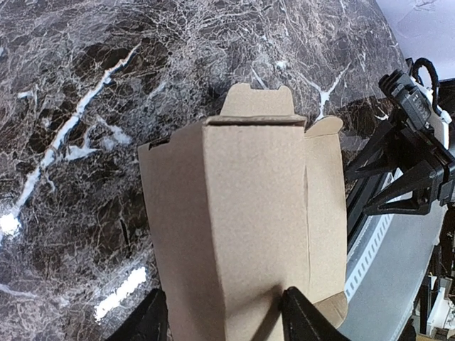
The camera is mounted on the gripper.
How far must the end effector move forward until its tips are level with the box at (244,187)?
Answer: 0.011 metres
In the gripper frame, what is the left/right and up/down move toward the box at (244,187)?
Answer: right 0.005 metres, up 0.048 metres
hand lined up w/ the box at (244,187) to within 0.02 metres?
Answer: no
